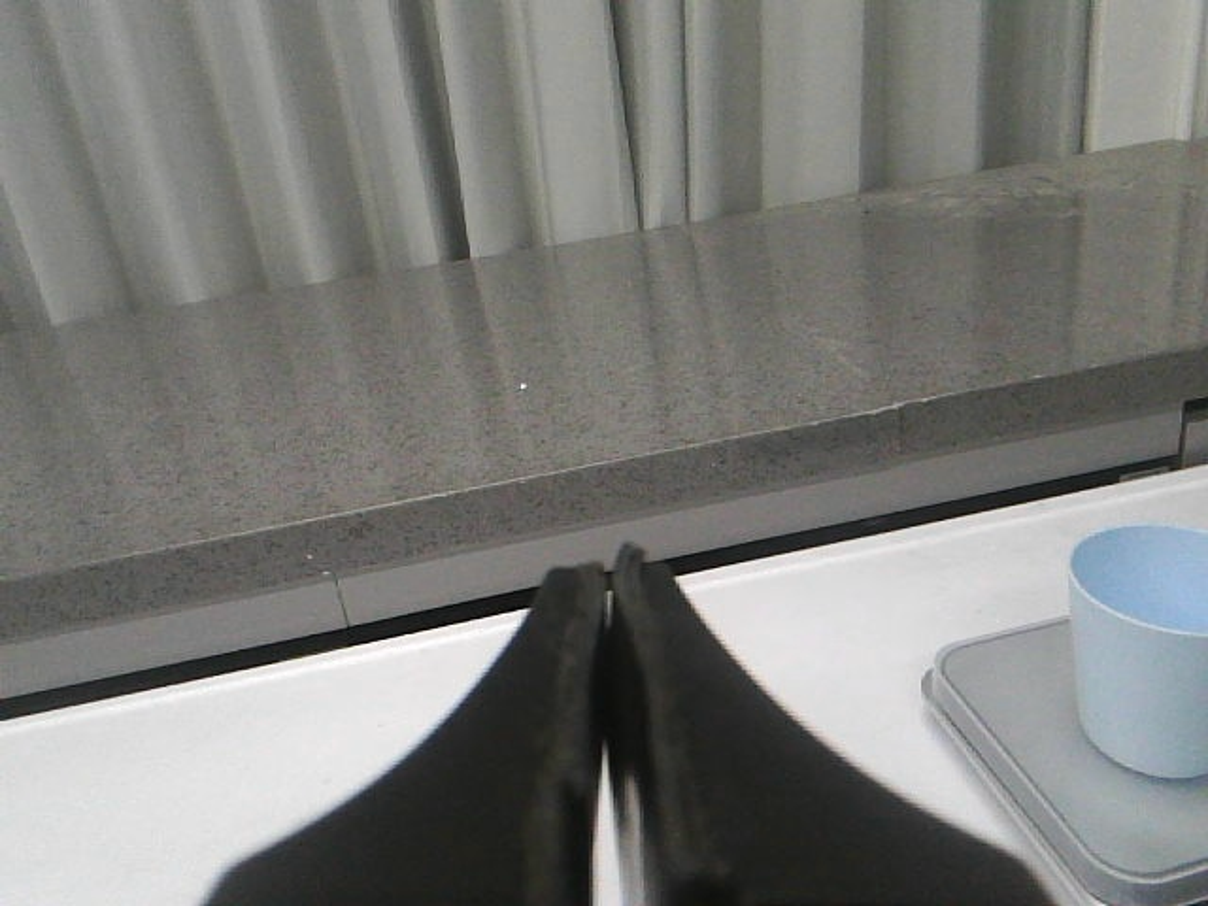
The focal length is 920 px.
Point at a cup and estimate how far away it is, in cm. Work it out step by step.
Location: (1139, 576)
Opposite edges: (1139, 525), (1139, 771)
Span in pixels = 771 - 525 = 246 px
Physical span ≈ 10.0 cm
Distance = focal length * physical span / span in pixels = 920 * 10.0 / 246 = 37.4 cm
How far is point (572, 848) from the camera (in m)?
0.07
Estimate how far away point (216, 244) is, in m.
1.11
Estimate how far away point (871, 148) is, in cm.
122.1
